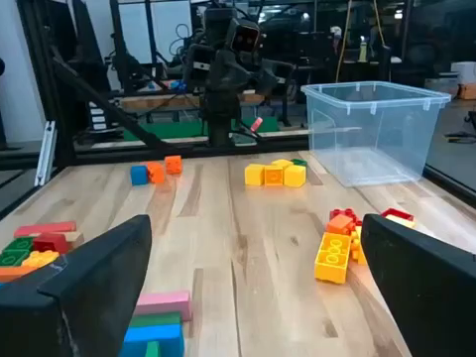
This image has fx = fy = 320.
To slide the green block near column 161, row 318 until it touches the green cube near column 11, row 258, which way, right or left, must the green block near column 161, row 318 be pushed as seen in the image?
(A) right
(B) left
B
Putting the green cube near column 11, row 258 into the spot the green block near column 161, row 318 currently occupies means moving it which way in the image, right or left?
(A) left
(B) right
B
